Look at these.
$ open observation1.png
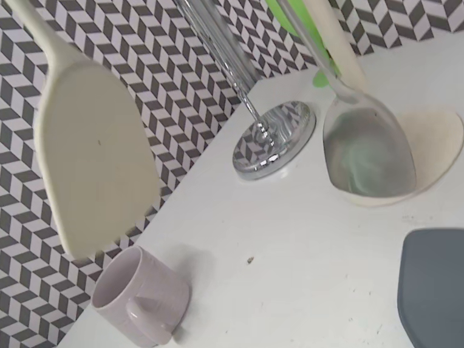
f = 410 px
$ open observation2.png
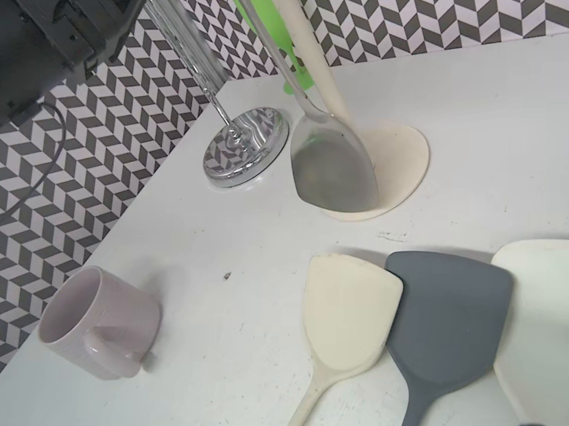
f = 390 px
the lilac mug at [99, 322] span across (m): 0.128
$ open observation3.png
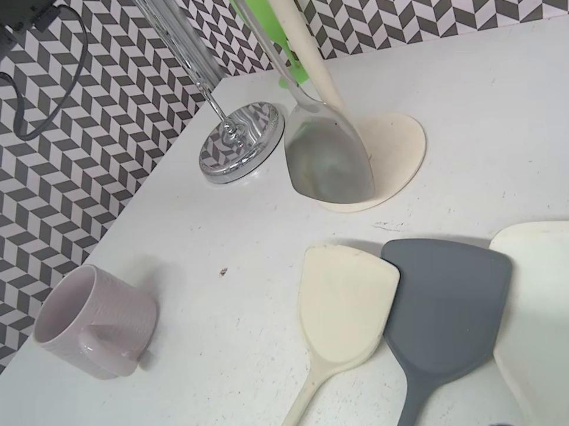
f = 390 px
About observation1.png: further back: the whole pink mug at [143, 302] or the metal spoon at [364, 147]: whole pink mug
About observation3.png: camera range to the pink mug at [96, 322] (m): 0.404
